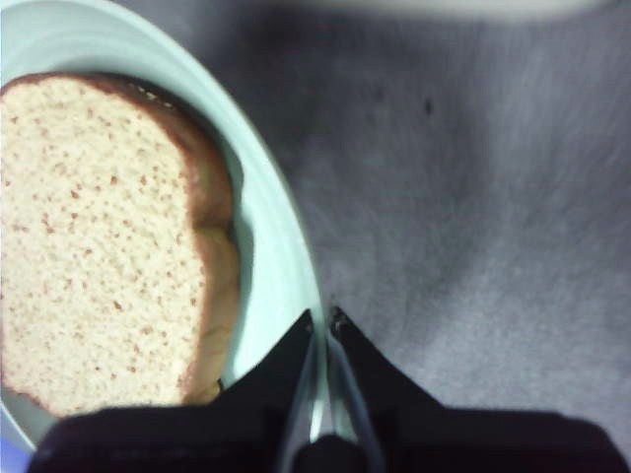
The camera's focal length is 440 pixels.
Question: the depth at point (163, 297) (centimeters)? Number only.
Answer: 15.4

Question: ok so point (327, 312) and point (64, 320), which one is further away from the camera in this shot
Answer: point (64, 320)

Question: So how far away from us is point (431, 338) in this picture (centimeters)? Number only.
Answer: 21.0

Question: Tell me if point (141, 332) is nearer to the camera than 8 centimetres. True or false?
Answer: false

